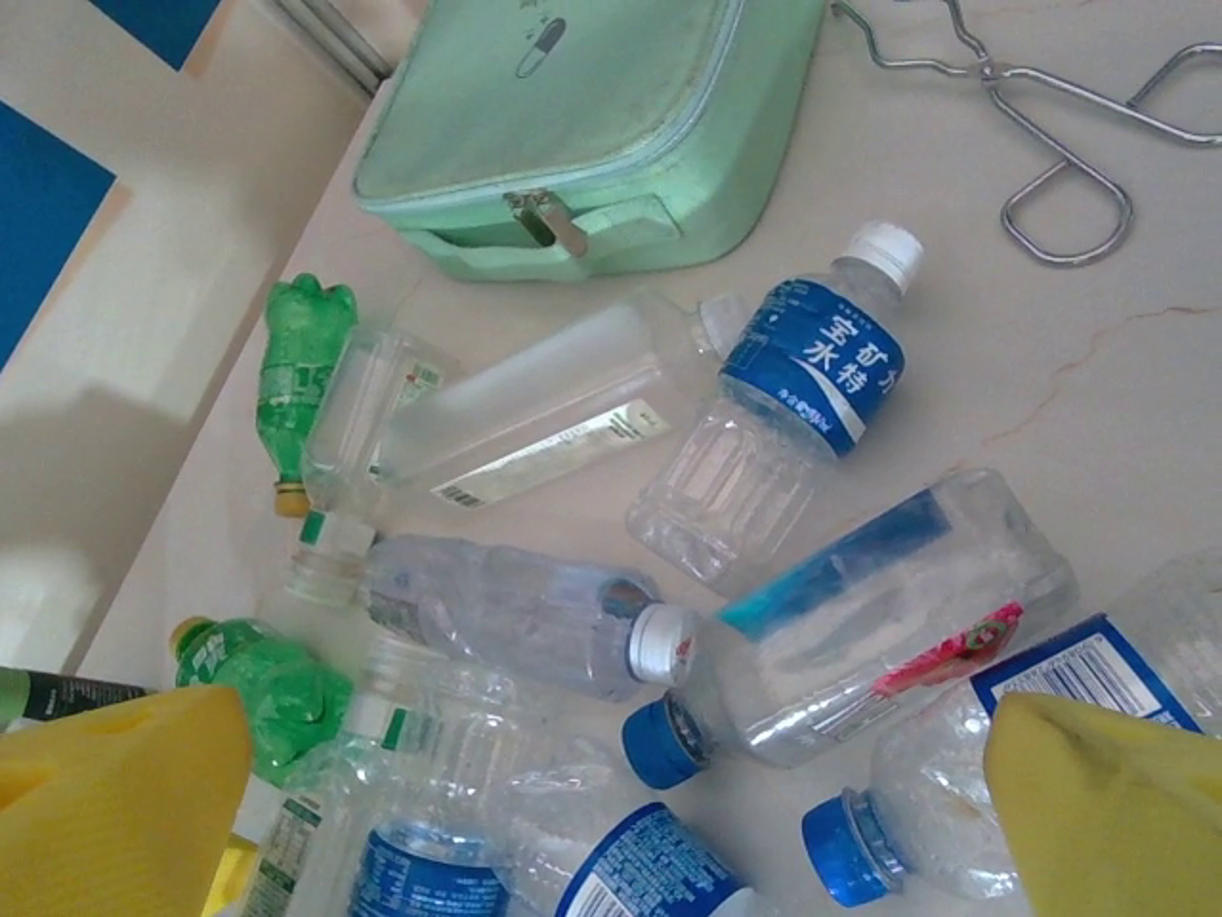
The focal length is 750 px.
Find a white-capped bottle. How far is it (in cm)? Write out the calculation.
Location: (812, 371)
Edge pixels: (680, 566), (904, 231)
Size in pixels = √((904 − 680)² + (566 − 231)²) = 403 px
Actual size ≈ 15.9 cm
Depth = focal length × actual size ÷ size in pixels = 750 × 15.9 ÷ 403 = 29.6 cm
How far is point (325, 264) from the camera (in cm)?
63.1
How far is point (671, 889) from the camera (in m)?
0.240
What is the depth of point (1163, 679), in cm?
18.8
